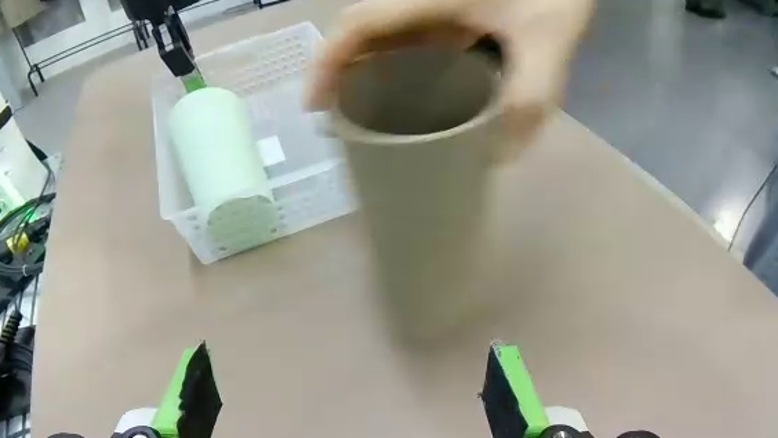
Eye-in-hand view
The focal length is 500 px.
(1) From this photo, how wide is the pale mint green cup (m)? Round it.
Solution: 0.07 meters.
